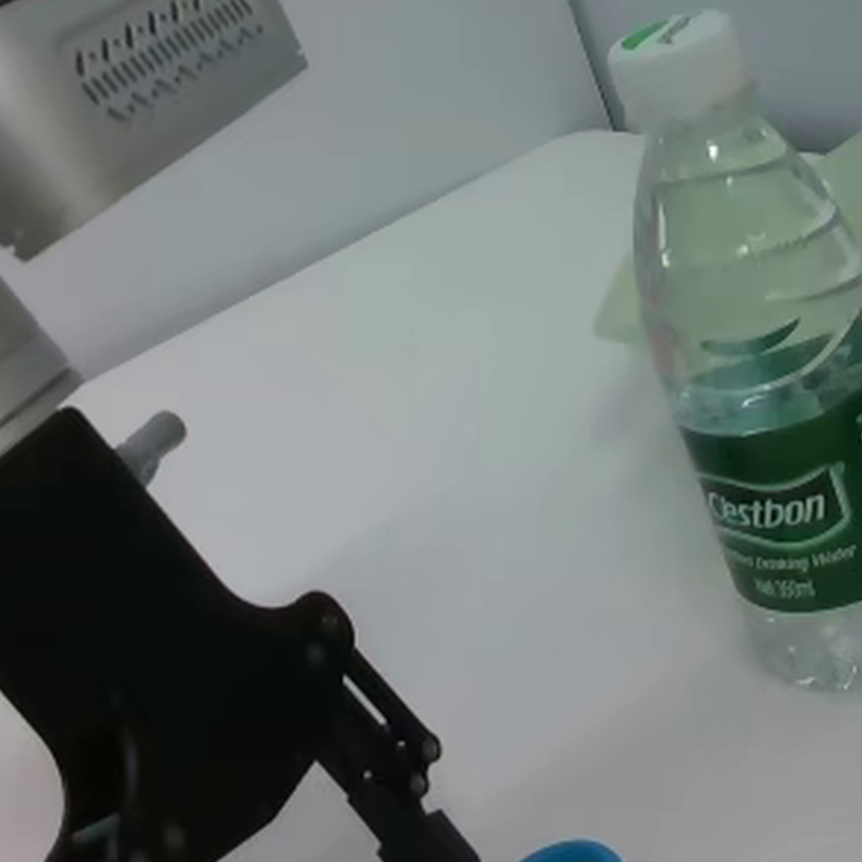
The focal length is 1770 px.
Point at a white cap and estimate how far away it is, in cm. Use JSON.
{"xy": [675, 68], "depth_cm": 41.5}
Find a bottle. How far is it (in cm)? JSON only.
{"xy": [760, 306], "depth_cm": 43.1}
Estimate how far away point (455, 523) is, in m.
0.625
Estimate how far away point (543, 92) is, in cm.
103.4
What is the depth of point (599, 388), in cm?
69.1
